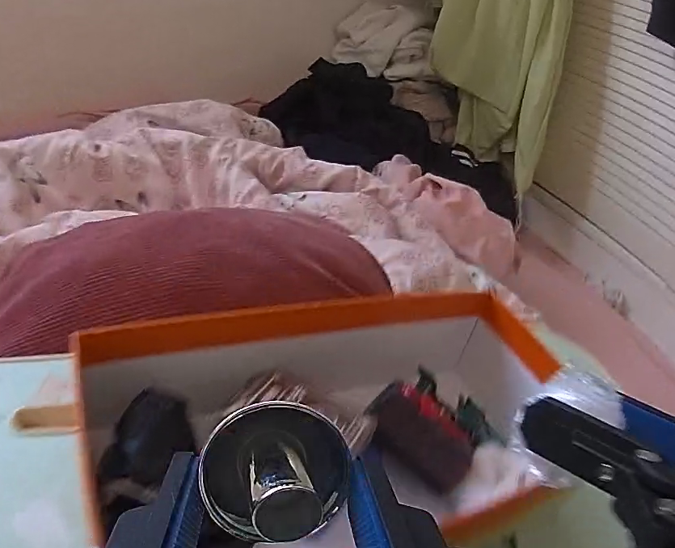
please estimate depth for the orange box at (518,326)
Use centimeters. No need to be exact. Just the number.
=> 29
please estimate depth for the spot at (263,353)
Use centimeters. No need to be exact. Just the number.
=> 25
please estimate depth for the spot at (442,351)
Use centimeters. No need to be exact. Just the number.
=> 31
